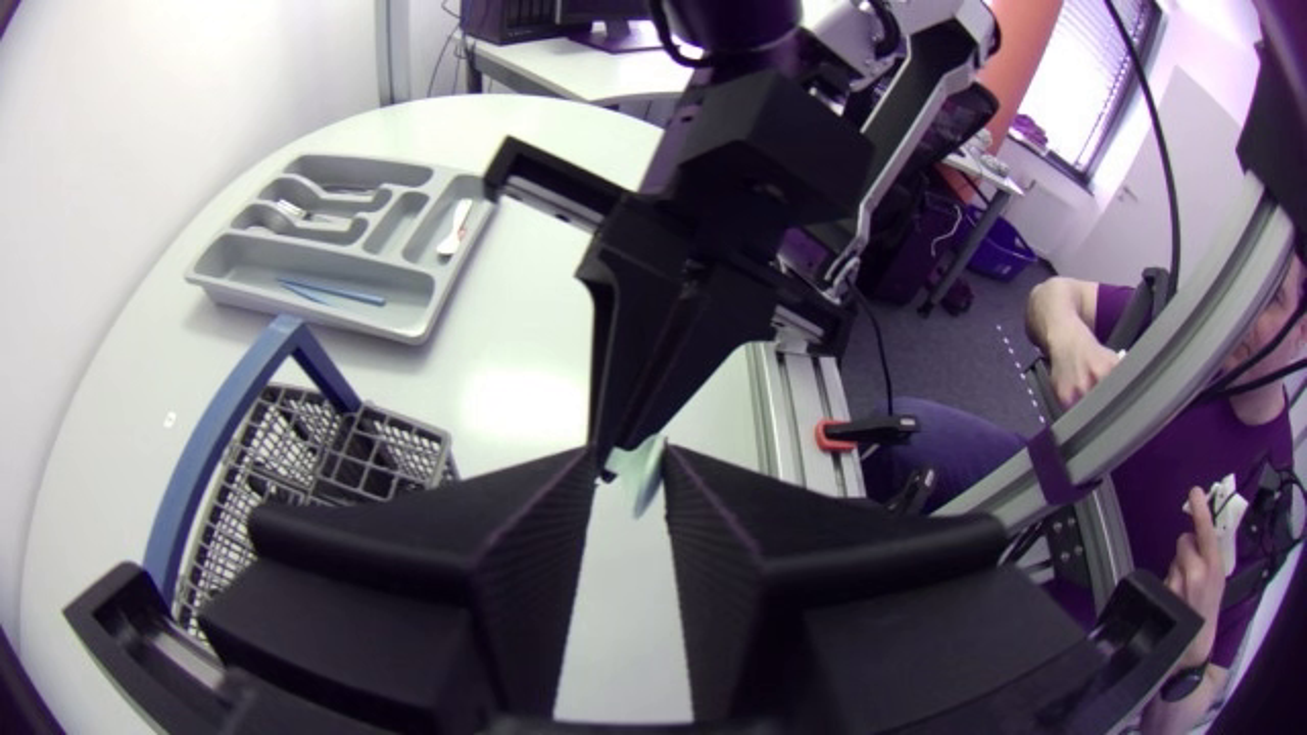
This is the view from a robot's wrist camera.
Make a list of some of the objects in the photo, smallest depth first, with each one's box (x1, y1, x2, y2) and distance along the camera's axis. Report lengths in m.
black clamp: [884, 468, 937, 517]; 0.319 m
black clamp: [815, 414, 921, 453]; 0.371 m
gray cutlery tray: [186, 155, 496, 343]; 0.490 m
black computer monitor: [903, 82, 999, 172]; 0.834 m
blue plastic crate: [956, 206, 1037, 282]; 2.016 m

